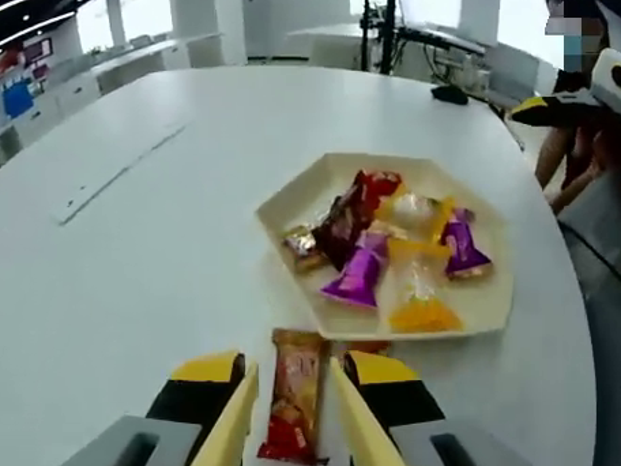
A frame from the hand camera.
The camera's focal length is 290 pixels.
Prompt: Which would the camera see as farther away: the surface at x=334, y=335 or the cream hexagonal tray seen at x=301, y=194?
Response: The cream hexagonal tray seen at x=301, y=194.

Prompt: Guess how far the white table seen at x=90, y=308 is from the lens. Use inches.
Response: 7.2 in.

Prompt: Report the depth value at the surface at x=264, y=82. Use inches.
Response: 24.2 in.

